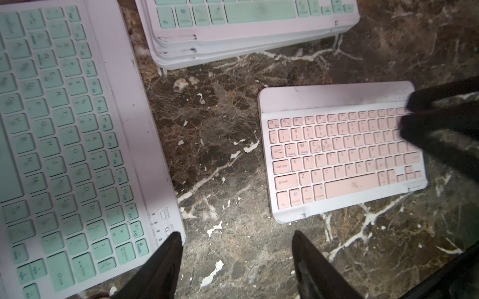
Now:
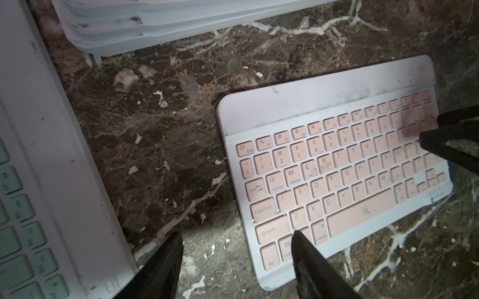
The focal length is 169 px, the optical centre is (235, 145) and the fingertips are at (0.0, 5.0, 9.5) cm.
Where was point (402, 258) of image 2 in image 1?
[373, 233]
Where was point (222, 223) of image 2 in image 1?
[236, 186]
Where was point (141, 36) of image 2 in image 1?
[194, 58]
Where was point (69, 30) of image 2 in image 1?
[155, 54]
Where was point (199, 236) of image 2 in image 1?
[220, 193]
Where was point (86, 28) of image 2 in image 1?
[165, 54]
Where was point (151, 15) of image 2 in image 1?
[203, 47]
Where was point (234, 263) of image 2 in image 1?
[243, 215]
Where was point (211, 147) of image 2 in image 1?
[231, 133]
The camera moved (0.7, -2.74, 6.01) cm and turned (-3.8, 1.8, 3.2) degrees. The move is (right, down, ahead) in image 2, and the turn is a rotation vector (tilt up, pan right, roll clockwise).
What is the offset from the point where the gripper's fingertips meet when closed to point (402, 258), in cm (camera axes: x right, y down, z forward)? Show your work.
Match in image 1: (373, 233)
Lens distortion: small
With the camera's turn undone = (373, 233) rotated by (3.8, -1.8, -3.2) degrees = (365, 210)
Shift in y = 210 - 258 = -48 px
Pixels from centre = 210 - 145 = 65 px
Depth = (focal length * move down - pixels from centre * move ahead) / shift = (169 * (-2.74) - 65 * 6.01) / (-48) = (-463.06 - 390.65) / (-48) = -853.71 / (-48) = 17.8 cm
Right of the camera ≈ 17.7 cm
Down from the camera ≈ 11.3 cm
Offset = (right, down, depth) - fingertips = (17.7, 11.3, 17.8) - (0.0, 5.0, 9.5) = (17.7, 6.3, 8.3) cm
Between the fingers? no
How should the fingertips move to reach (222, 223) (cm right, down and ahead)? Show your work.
Match in image 1: (236, 186)
Lens distortion: small
With the camera's turn undone = (236, 186) rotated by (3.8, -1.8, -3.2) degrees = (233, 174)
Shift in y = 174 - 223 = -49 px
Pixels from centre = 174 - 145 = 29 px
Depth = (focal length * move down - pixels from centre * move ahead) / shift = (169 * (-2.74) - 29 * 6.01) / (-49) = (-463.06 - 174.29) / (-49) = -637.35 / (-49) = 13.0 cm
Right of the camera ≈ -1.0 cm
Down from the camera ≈ 5.7 cm
Offset = (right, down, depth) - fingertips = (-1.0, 5.7, 13.0) - (0.0, 5.0, 9.5) = (-1.0, 0.7, 3.5) cm
Between the fingers? no
